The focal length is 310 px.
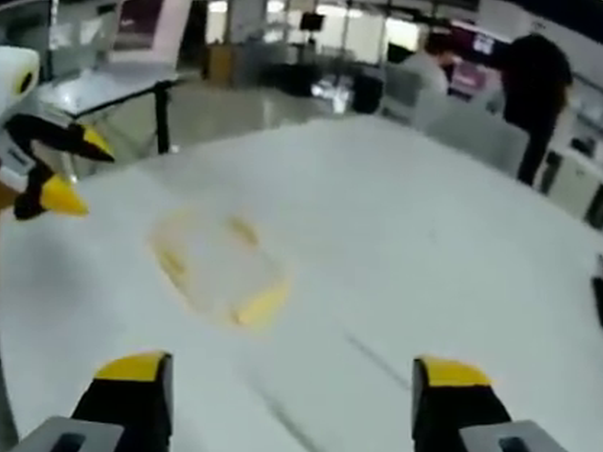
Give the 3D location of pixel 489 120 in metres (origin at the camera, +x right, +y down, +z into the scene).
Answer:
(0.652, -0.360, 0.876)

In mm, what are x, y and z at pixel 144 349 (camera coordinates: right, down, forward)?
(-145, 116, 242)

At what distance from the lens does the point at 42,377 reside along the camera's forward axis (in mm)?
183

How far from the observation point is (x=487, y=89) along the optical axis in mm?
2407

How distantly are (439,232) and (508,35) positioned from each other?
535.8 centimetres

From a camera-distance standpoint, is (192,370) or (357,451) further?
(192,370)

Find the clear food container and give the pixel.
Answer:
(221, 264)

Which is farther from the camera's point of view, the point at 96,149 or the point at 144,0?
the point at 144,0

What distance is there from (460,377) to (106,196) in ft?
1.72

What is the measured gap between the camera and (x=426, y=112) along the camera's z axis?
1.00 meters

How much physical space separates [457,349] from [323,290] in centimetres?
16.8

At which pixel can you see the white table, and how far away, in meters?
(419, 249), 0.425 meters

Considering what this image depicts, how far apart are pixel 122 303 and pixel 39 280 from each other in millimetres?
132

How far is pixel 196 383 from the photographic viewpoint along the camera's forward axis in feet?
0.75

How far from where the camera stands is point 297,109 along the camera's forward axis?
156.12 inches

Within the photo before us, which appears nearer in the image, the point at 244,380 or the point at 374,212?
the point at 244,380

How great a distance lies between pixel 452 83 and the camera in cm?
251.7

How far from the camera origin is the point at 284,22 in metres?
4.72

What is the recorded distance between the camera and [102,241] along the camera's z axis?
13.74 inches
